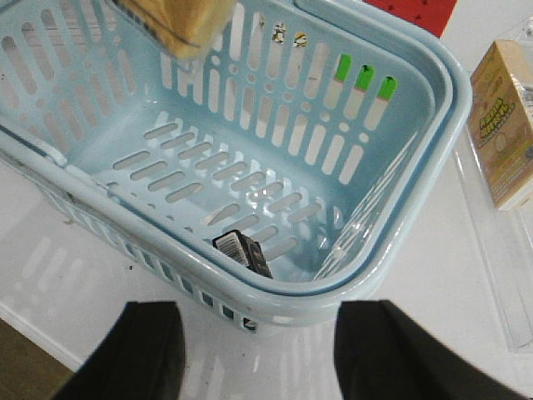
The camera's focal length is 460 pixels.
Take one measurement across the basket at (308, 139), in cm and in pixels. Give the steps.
Physical size ≈ 23.7 cm
Opposite edges: (13, 166), (441, 166)
Apparent size = 441 − 13 = 428 px
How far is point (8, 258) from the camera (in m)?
0.410
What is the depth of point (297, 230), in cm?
43.8
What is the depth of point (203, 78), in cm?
44.7
